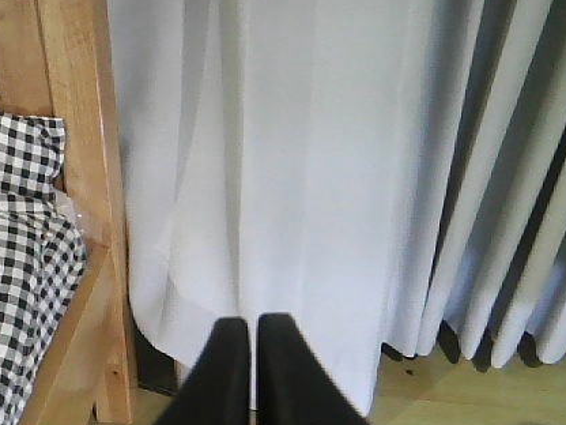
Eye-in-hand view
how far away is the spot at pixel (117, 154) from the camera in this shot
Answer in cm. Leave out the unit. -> 91.7
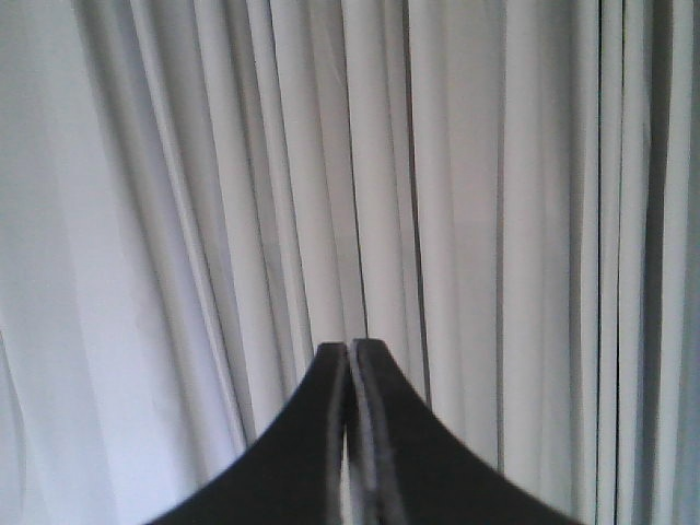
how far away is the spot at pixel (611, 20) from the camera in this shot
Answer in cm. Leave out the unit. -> 84.4
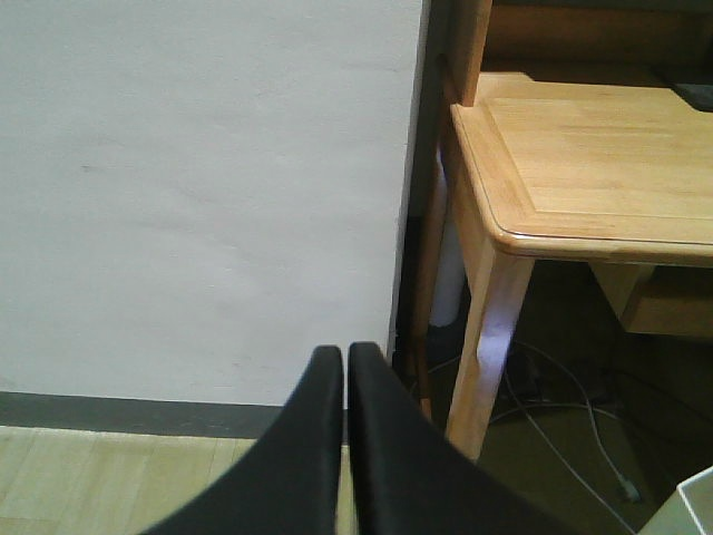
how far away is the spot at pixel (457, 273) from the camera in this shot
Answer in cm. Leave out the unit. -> 121.2
